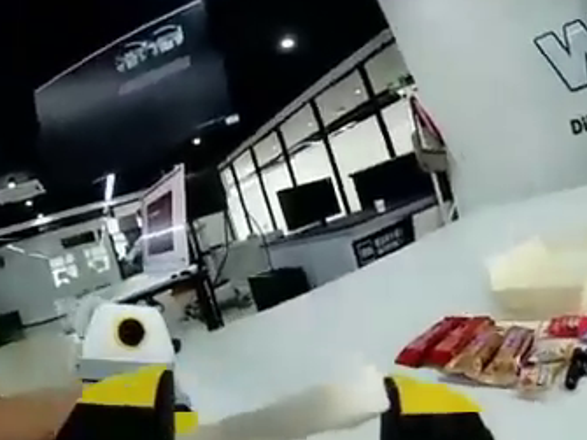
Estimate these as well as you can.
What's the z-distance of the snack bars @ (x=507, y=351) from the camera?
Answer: 10.4in.
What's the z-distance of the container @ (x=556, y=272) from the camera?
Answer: 15.4in.
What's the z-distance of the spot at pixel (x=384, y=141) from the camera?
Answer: 170.9in.
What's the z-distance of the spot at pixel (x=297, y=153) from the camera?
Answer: 214.7in.
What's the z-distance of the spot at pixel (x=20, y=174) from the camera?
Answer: 157.5in.
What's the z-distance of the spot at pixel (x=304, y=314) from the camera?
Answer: 26.2in.
